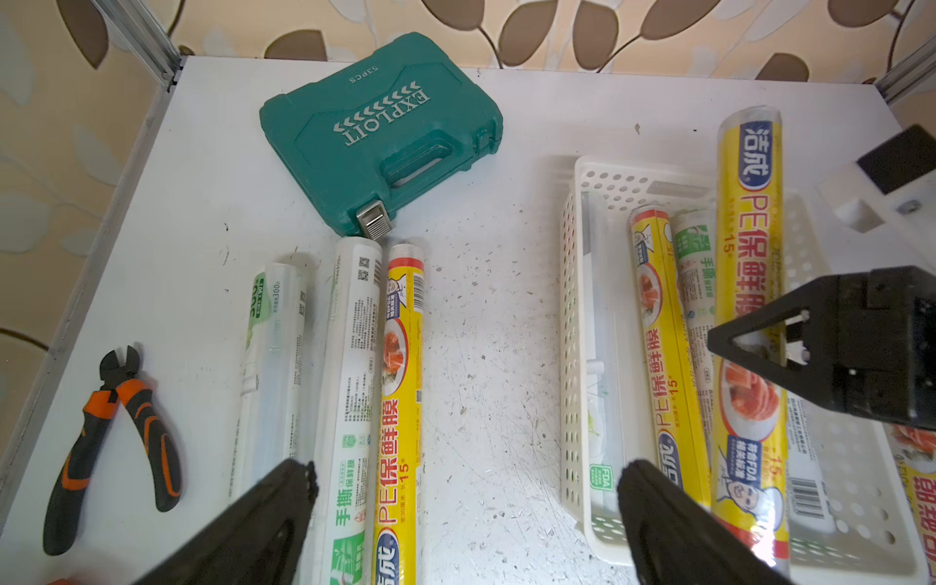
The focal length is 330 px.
Operator: If this photo were flipped horizontally, would the barcode at column 807, row 502 appear on the right or left side of the gripper?
Robot: left
Operator: Placing a thin print of this photo face down on a lightbox and looking down through the paper, which side would the barcode at column 807, row 502 appear on: left or right?
Robot: left
